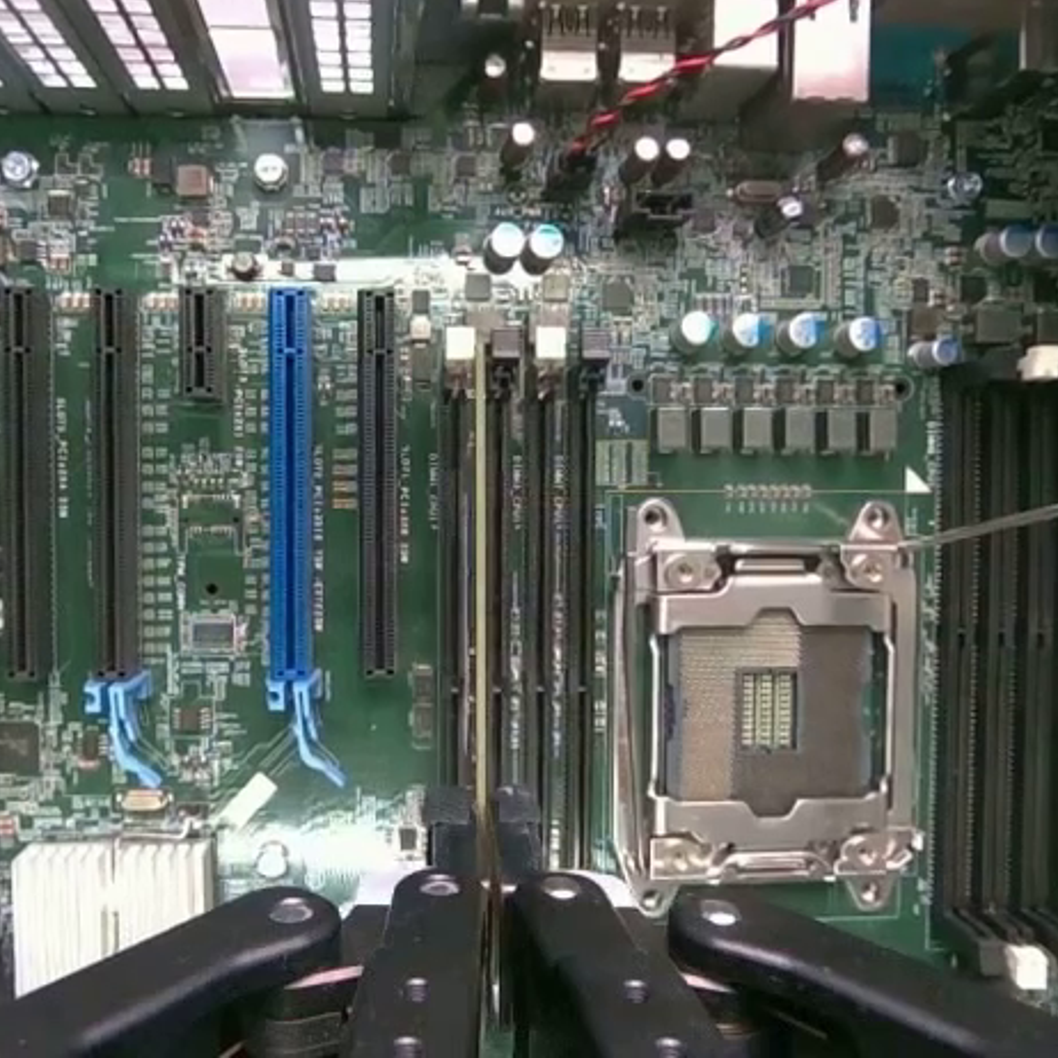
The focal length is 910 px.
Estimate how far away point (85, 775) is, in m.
0.216
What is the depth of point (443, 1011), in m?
0.080
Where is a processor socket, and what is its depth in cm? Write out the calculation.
Location: (768, 701)
Edges: (763, 540), (766, 879)
Apparent span = sqrt((766 - 763)**2 + (879 - 540)**2) = 339 px
True span ~ 8.3 cm
Depth = focal length * true span / apparent span = 910 * 8.3 / 339 = 22.3 cm
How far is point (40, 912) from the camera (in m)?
0.207
